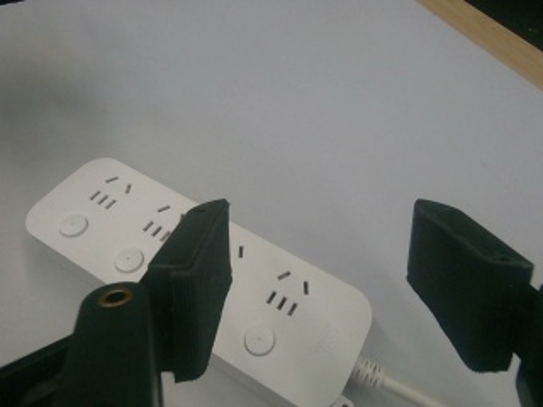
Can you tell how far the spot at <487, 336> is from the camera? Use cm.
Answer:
7 centimeters
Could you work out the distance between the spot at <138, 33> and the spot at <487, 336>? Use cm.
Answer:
42 centimeters
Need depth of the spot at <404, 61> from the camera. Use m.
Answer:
0.38 meters
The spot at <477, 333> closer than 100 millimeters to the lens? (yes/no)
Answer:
yes
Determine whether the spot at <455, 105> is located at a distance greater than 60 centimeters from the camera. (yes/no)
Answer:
no
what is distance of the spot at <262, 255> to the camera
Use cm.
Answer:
21 centimeters
